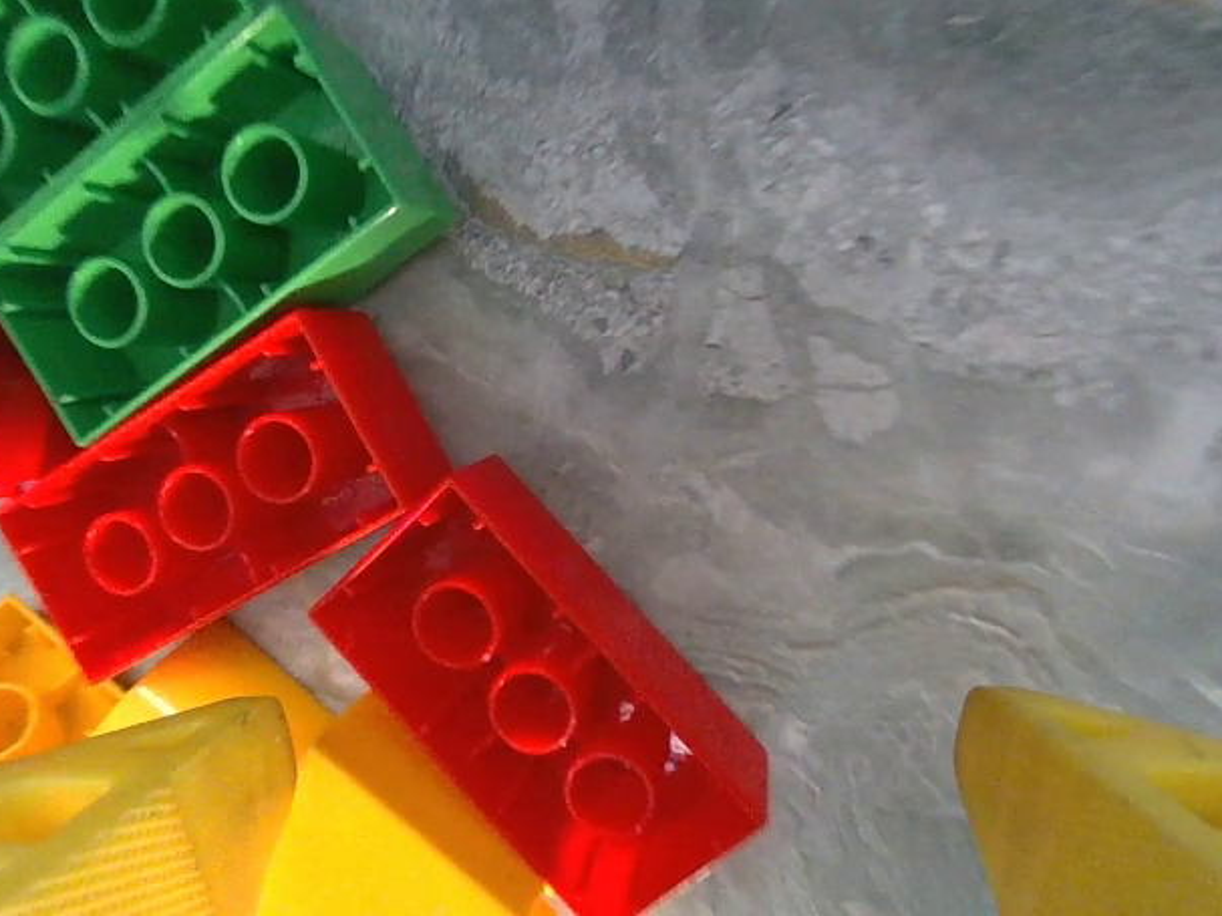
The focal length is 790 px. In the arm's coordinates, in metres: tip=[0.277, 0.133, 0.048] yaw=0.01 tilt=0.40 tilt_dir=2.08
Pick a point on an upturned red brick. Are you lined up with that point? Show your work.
Upturned red brick: pixel (544, 695)
Spot straight below the gripper: (647, 680)
Gap right in the picture ≈ -0.016 m
Gap up in the picture ≈ -0.004 m
Picture right, in the arm's axes = (cos(yaw), sin(yaw)) = (cos(0.01), sin(0.01)) = (1.000, 0.010)
Picture up, in the arm's axes = (-sin(yaw), cos(yaw)) = (-0.010, 1.000)
Move = gap right × picture right + gap up × picture up = -0.016 × (1.000, 0.010) + (-0.004) × (-0.010, 1.000) = (-0.016, -0.004) m
Target = tip + move = (0.277, 0.133) + (-0.016, -0.004) = (0.261, 0.129) m
Length of the move = √((-0.016)² + (-0.004)²) = 0.016 m
Lined up (within 0.02 m)? 0.016 < 0.02, so yes
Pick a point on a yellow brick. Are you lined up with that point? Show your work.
Yellow brick: pixel (373, 826)
Spot straight below the gripper: (647, 680)
Gap right in the picture ≈ -0.036 m
Gap up in the picture ≈ -0.018 m
Picture right, in the arm's axes = (cos(yaw), sin(yaw)) = (cos(0.01), sin(0.01)) = (1.000, 0.010)
Picture up, in the arm's axes = (-sin(yaw), cos(yaw)) = (-0.010, 1.000)
Move = gap right × picture right + gap up × picture up = -0.036 × (1.000, 0.010) + (-0.018) × (-0.010, 1.000) = (-0.036, -0.018) m
Target = tip + move = (0.277, 0.133) + (-0.036, -0.018) = (0.241, 0.115) m
Length of the move = √((-0.036)² + (-0.018)²) = 0.040 m
Lined up (within 0.02 m)? 0.040 ≥ 0.02, so no
